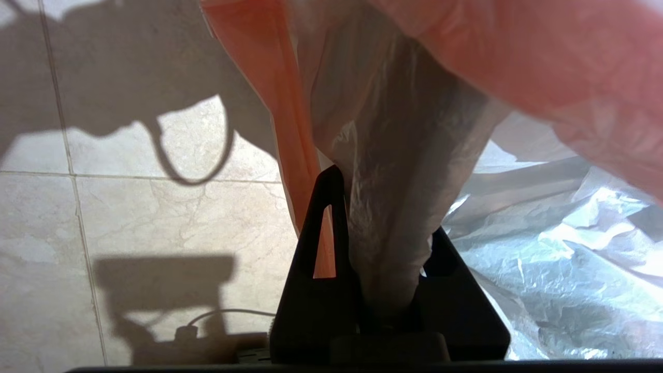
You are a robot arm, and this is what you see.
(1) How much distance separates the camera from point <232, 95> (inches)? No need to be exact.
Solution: 13 in
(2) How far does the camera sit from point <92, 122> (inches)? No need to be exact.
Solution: 12 in
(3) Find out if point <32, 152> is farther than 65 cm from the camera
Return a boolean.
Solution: false
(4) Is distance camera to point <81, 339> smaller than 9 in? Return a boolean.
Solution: false
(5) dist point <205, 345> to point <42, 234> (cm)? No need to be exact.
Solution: 26 cm
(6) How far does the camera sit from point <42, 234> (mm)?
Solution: 333 mm
